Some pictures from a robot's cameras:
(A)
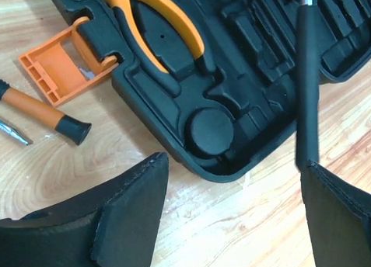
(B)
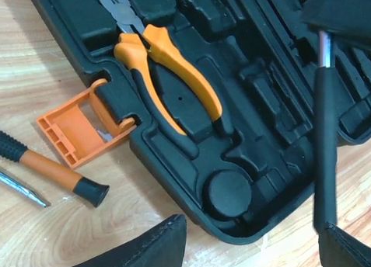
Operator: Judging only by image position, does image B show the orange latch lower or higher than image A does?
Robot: Lower.
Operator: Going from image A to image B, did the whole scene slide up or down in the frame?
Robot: Down.
